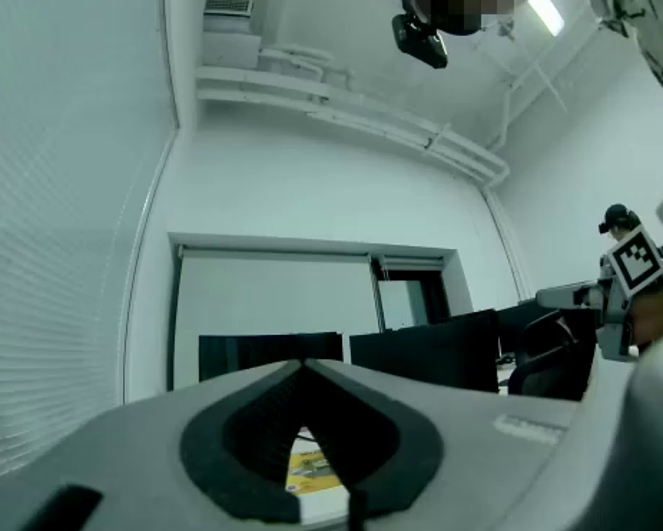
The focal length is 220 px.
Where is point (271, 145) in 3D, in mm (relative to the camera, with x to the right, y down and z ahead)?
(-436, -926, 1471)

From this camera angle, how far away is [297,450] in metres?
0.673

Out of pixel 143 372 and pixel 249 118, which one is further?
pixel 249 118

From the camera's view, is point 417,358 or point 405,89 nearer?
point 417,358

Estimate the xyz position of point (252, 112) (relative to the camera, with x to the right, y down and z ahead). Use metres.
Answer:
(-0.645, -1.351, 1.556)

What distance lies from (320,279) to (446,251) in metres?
1.152

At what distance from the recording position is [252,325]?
1.124m

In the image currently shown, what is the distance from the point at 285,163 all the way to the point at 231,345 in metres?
1.262

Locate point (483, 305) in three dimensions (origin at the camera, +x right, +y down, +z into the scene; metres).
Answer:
(1.290, 0.338, 1.689)

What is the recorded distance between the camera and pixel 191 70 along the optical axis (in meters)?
0.865

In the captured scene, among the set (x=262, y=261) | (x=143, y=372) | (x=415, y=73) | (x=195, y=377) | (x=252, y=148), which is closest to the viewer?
(x=143, y=372)

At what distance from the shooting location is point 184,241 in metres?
1.054

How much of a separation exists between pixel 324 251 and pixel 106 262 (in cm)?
118.0

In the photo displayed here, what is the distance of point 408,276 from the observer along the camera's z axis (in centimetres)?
195.1

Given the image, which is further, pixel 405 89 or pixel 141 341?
pixel 405 89

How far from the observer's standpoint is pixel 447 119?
88.37 inches

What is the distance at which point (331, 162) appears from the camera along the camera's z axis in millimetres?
1622

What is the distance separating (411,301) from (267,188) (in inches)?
61.75

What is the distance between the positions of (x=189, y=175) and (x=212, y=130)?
505mm

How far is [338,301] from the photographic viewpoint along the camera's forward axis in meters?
1.378

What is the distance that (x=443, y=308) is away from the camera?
6.183ft

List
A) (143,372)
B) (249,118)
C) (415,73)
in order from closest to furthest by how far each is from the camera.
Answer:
(143,372), (249,118), (415,73)

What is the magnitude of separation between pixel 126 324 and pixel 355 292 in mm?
1261
